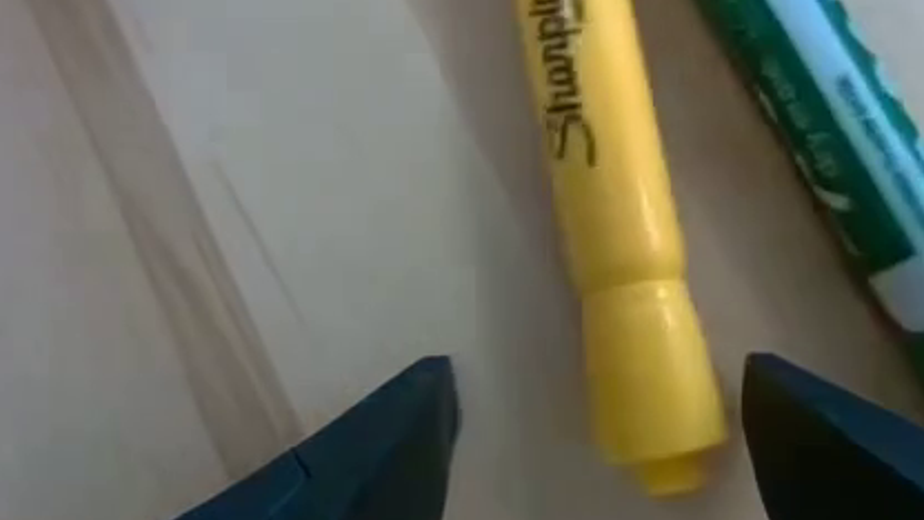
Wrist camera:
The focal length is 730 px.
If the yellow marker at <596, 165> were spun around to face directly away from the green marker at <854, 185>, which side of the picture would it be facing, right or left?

Left

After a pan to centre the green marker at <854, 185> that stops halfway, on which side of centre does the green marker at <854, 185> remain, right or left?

Right

